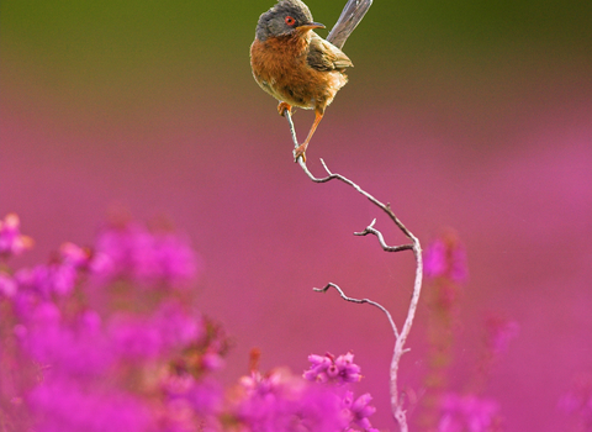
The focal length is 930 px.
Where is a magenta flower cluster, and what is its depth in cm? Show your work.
Pixel: (333, 369)
Edges: (306, 370), (359, 369)
Apparent size = √((359 − 306)² + (370 − 369)²) = 53 px
Physical size ≈ 2.5 cm
Distance = focal length × physical size / apparent size = 930 × 2.5 / 53 = 43.9 cm
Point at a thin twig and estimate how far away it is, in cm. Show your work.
Pixel: (360, 301)
Edges: (313, 288), (397, 330)
Apparent size = √((397 − 313)² + (330 − 288)²) = 94 px
Physical size ≈ 4.4 cm
Distance = focal length × physical size / apparent size = 930 × 4.4 / 94 = 43.5 cm
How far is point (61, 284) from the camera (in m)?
0.401
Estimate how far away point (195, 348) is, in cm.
41.2
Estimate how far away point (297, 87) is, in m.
0.662
